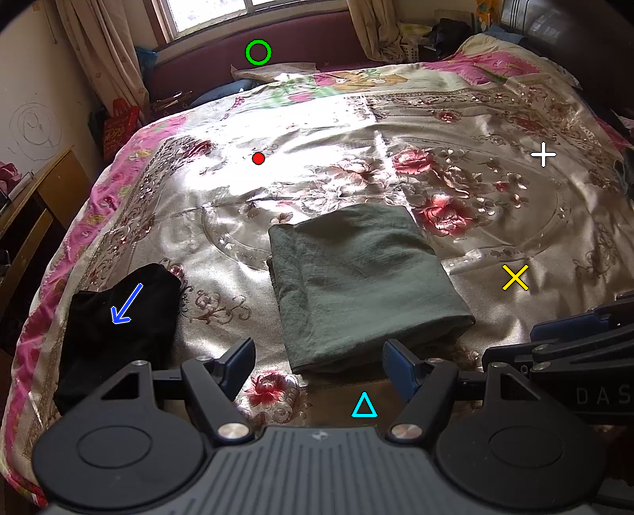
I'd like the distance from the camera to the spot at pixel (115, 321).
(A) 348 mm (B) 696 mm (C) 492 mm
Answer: A
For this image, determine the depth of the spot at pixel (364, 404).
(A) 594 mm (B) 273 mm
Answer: B
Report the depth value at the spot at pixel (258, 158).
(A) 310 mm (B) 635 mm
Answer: B
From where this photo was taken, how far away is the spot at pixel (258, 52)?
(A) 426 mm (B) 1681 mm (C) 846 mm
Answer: B
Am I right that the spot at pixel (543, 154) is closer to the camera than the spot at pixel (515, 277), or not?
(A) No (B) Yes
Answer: A
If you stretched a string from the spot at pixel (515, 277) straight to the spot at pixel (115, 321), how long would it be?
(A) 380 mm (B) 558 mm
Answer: B
